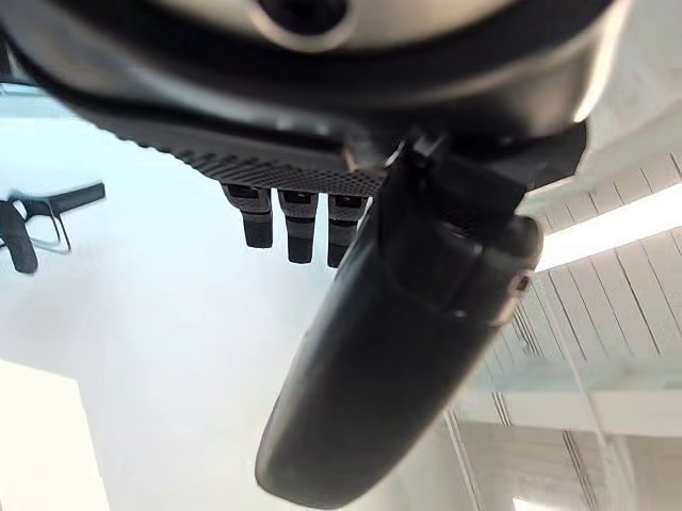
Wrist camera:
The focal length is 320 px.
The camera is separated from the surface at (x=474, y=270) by 0.063 m.
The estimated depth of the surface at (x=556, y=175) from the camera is 0.061 m.
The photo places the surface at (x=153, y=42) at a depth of 0.045 m.
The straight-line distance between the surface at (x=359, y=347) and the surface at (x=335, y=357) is 0.007 m.
